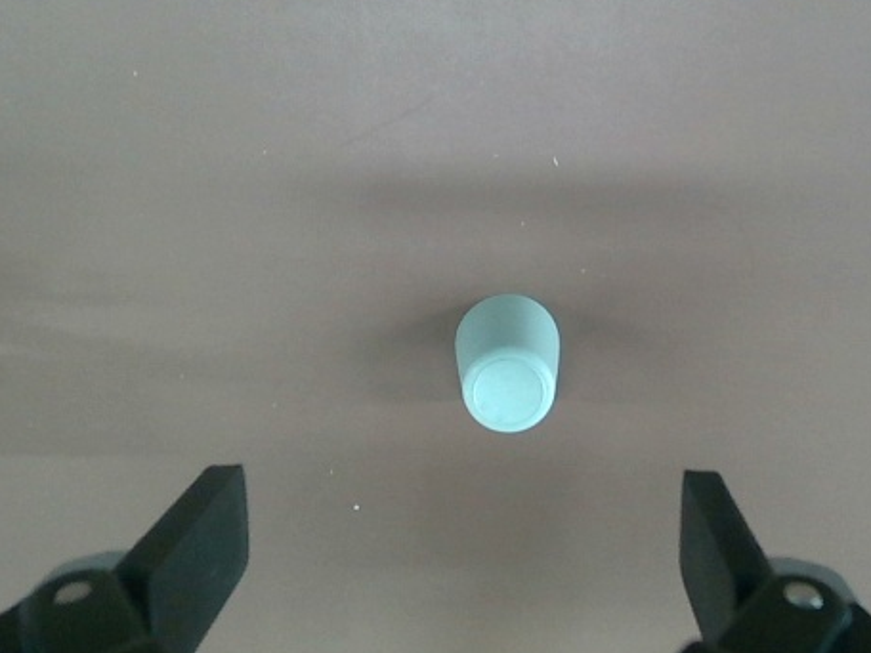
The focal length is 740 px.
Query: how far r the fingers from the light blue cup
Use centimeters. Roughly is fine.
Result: The Euclidean distance from the gripper fingertips to the light blue cup is 30 cm.
